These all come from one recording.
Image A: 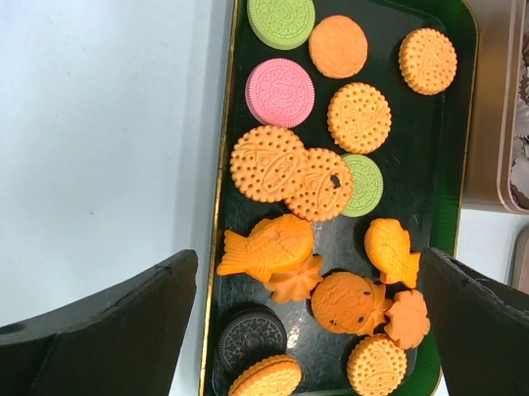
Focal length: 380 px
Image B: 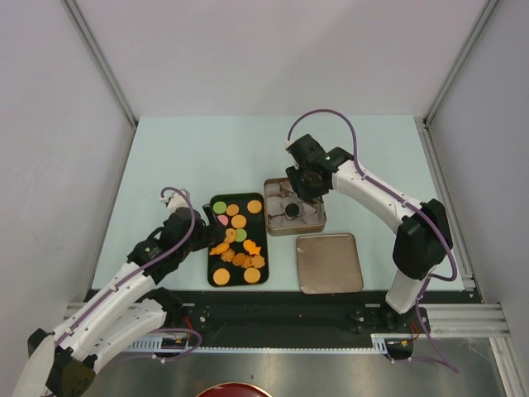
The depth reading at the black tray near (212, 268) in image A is 22.5 cm.
